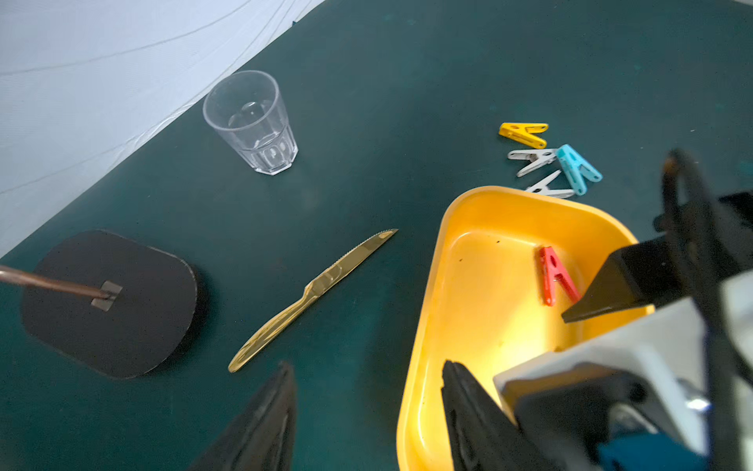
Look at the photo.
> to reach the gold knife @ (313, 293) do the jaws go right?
No.
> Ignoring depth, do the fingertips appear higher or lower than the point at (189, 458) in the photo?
The fingertips are higher in the photo.
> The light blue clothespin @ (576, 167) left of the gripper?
No.
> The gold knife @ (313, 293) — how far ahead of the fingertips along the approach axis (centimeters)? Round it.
Still 16 cm.
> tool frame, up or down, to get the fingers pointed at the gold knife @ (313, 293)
You'd move down.
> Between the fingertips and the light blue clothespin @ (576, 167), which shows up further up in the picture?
The light blue clothespin @ (576, 167) is further up in the picture.
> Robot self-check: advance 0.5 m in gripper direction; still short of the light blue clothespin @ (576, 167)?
No.
